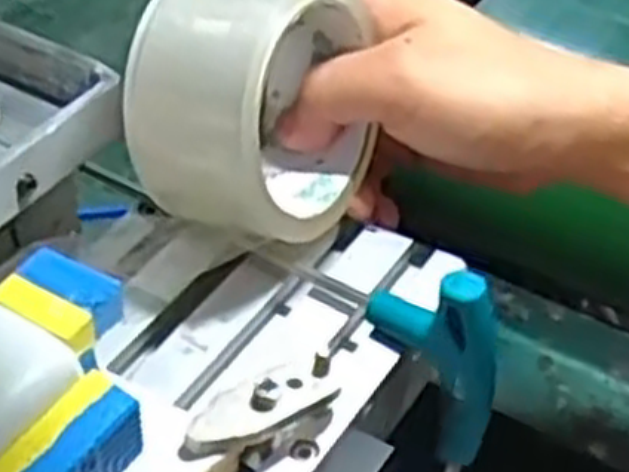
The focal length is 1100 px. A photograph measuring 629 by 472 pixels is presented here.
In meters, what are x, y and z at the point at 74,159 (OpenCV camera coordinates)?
(-0.088, -0.028, 0.413)

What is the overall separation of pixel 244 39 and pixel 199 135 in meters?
0.04

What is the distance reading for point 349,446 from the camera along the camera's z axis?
35.6 centimetres

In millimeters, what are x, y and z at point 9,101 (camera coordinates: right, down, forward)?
(-119, -52, 441)

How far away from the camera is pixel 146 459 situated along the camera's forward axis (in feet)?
1.09

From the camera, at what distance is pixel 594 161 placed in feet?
1.35

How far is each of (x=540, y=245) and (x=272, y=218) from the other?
0.32 meters

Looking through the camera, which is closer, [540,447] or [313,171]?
[313,171]

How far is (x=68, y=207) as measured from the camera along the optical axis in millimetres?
465

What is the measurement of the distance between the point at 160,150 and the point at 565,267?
358mm

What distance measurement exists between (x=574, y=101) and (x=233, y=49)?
125 millimetres

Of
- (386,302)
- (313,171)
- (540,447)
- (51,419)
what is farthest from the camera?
(540,447)

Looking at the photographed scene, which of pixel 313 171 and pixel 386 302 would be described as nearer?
pixel 386 302

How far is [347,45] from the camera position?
1.377 ft

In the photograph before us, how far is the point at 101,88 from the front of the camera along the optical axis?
412 millimetres

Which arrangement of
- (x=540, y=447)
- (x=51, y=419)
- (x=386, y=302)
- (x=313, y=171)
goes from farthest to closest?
(x=540, y=447) → (x=313, y=171) → (x=386, y=302) → (x=51, y=419)

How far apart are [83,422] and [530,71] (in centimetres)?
20.5

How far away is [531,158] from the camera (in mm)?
413

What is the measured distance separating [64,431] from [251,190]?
0.369 ft

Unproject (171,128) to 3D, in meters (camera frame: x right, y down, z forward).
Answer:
(-0.049, -0.036, 0.382)

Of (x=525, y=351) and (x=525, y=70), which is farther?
(x=525, y=351)

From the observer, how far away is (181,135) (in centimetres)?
38.2

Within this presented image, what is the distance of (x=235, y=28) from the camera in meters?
0.37
